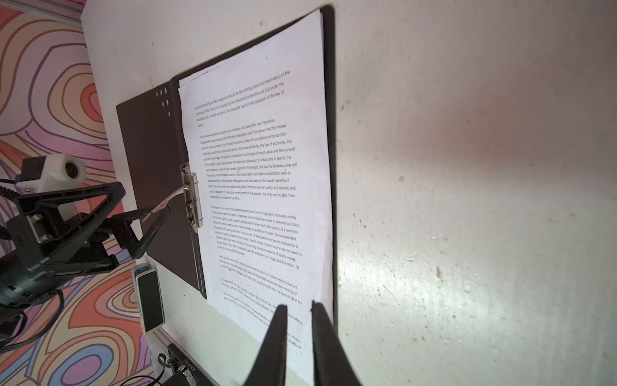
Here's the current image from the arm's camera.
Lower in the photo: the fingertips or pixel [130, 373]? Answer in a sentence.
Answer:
Pixel [130, 373] is lower in the photo.
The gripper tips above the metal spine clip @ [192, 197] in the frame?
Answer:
No.
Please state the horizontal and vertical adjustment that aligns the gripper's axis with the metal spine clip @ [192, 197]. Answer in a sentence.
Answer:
Move 0.150 m to the left and 0.060 m down.
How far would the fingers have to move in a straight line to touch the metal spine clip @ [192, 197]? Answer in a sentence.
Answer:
That's about 0.270 m.
